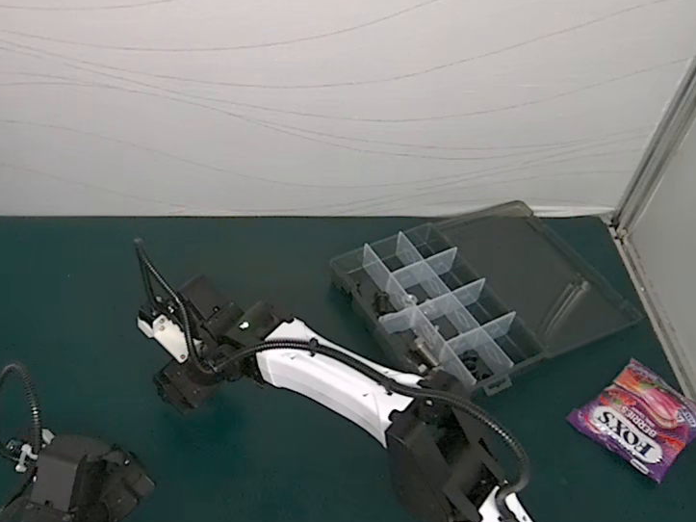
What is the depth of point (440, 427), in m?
0.695
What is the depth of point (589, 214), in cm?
127.5
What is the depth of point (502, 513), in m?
0.659
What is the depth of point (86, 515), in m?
0.701
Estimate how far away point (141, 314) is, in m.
0.934
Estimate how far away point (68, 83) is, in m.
1.052
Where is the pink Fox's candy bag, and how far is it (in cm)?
(645, 421), 96.6 cm
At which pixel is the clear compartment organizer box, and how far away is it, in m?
(490, 285), 1.108 m
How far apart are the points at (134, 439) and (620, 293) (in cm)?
80.8
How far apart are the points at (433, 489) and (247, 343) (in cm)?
24.6
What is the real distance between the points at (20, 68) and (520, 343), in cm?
85.0
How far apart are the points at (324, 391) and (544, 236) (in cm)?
70.4
